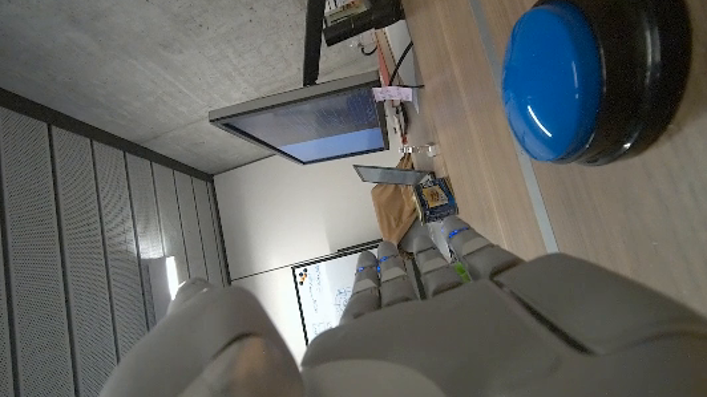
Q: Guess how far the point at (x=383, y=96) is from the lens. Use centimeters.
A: Roughly 62.2 cm.
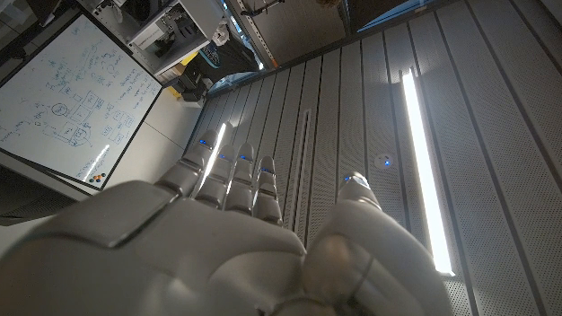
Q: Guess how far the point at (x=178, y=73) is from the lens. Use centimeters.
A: Roughly 213.9 cm.
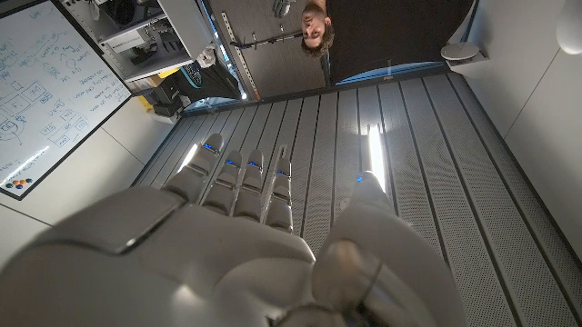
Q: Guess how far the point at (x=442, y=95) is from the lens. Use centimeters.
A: Roughly 168.4 cm.
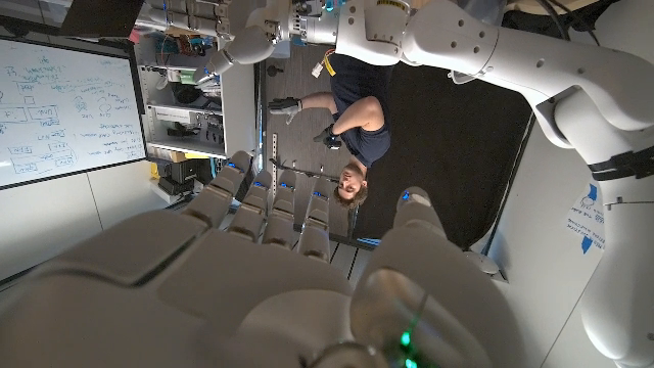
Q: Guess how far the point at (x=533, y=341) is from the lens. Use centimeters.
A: Roughly 120.3 cm.
